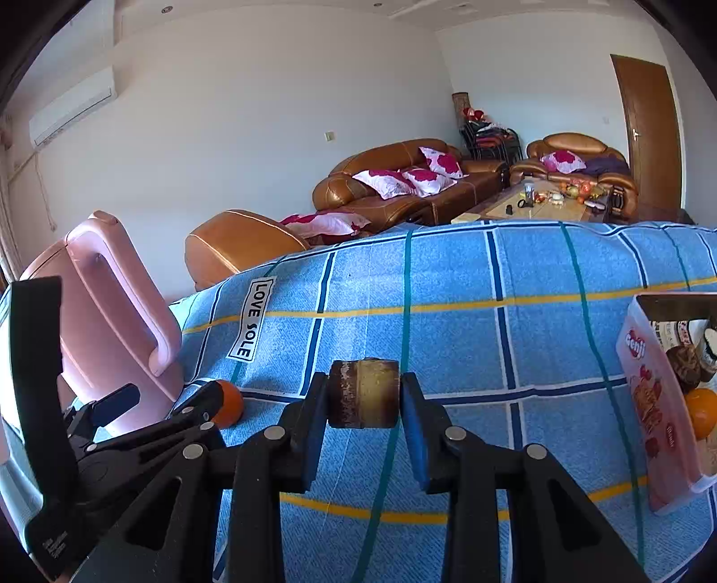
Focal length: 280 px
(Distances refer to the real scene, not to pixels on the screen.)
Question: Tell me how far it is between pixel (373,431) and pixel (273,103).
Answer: about 257.8 centimeters

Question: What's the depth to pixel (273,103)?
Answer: about 179.4 centimeters

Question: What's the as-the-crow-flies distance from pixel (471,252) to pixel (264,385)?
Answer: about 21.7 centimeters

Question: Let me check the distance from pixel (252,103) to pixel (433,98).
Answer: about 253.6 centimeters

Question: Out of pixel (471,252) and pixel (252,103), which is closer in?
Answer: pixel (471,252)

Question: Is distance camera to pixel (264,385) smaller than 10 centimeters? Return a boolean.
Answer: false

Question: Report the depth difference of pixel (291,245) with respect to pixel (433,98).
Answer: about -195.3 centimeters

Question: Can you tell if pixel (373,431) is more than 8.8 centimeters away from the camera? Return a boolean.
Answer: true

